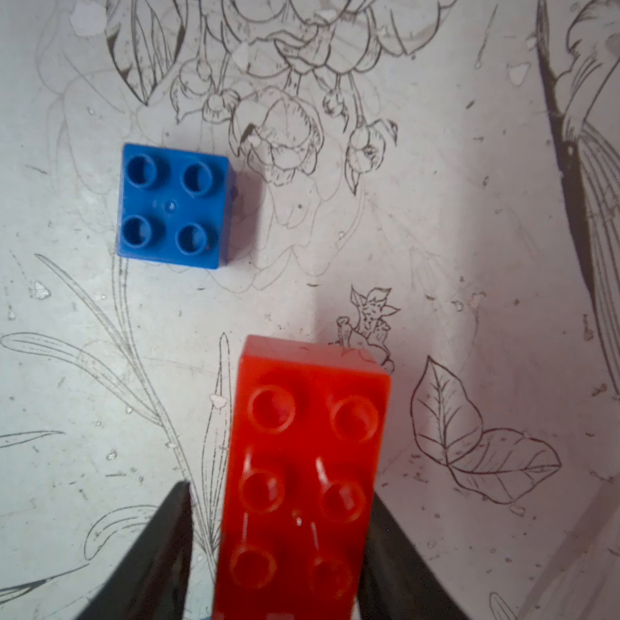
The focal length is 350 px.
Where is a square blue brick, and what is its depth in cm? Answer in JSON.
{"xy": [177, 186], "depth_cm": 10.3}
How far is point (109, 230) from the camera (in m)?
0.124
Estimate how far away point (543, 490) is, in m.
0.135
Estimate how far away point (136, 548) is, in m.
0.071
